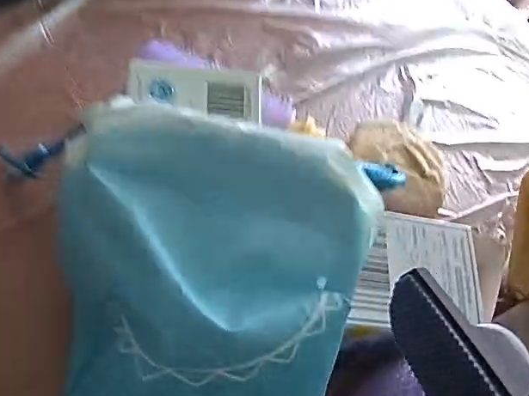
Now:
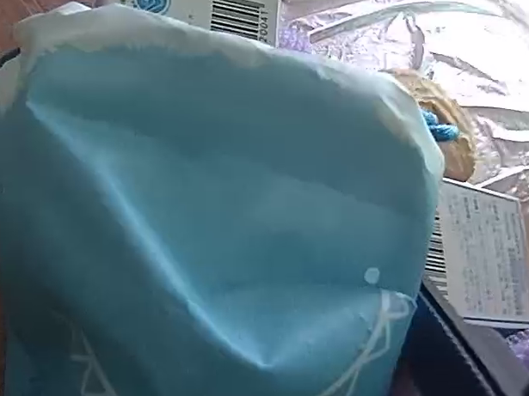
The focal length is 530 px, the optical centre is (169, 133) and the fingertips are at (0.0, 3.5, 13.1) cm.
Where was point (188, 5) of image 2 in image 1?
[189, 95]
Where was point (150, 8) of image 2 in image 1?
[160, 99]
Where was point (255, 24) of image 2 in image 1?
[241, 105]
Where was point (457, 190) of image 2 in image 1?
[405, 222]
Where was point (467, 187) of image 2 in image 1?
[419, 220]
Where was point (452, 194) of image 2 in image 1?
[400, 225]
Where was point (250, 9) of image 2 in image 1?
[236, 93]
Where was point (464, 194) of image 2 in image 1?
[413, 225]
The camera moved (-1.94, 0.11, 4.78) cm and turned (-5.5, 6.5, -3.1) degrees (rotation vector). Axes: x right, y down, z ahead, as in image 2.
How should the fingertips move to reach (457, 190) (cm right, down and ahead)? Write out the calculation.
Match in image 1: (405, 222)
Lens distortion: noticeable, but triangulation still works here
Without the rotation = (405, 222) rotated by (5.5, -6.5, 3.1) degrees = (330, 178)
Parallax in x = 330 - 457 = -127 px
Pixels from centre = 330 - 169 = 161 px
Depth = (focal length * move right - pixels from centre * move ahead) / parallax = (530 * (-1.94) - 161 * 4.78) / (-127) = (-1028.2 - 769.58) / (-127) = -1797.78 / (-127) = 14.2 cm
Right of the camera ~ 8.7 cm
Down from the camera ~ 1.7 cm
From the fingertips = (right, down, depth) - fingertips = (8.7, 1.7, 14.2) - (0.0, 3.5, 13.1) = (8.7, -1.8, 1.1) cm
Between the fingers? no
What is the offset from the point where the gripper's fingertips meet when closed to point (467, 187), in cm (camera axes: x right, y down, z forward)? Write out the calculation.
Match in image 1: (419, 220)
Lens distortion: too large to triangulate
Depth by eye ~ 13.8 cm
Right of the camera ~ 8.8 cm
Down from the camera ~ 1.6 cm
From the fingertips = (right, down, depth) - fingertips = (8.8, 1.6, 13.8) - (0.0, 3.5, 13.1) = (8.8, -1.9, 0.7) cm
Between the fingers? no
